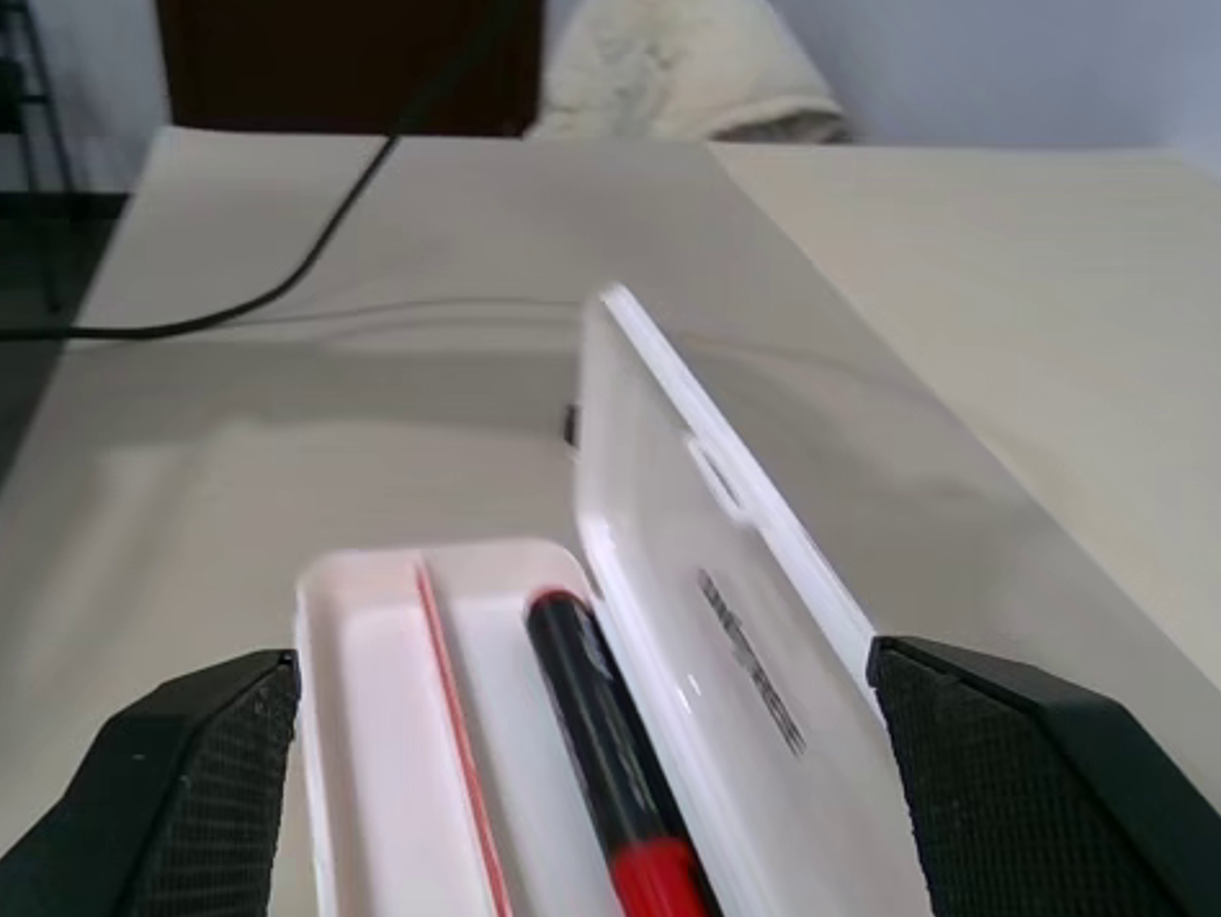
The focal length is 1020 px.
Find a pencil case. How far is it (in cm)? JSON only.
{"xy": [475, 825], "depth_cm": 25.8}
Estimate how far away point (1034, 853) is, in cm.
7.3
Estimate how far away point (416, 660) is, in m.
0.300
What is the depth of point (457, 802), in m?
0.266
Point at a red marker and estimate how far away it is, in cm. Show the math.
Location: (624, 784)
Edges: (588, 810), (661, 782)
Apparent size = √((661 − 588)² + (810 − 782)²) = 78 px
Real size ≈ 1.9 cm
Depth = focal length × real size / apparent size = 1020 × 1.9 / 78 = 24.8 cm
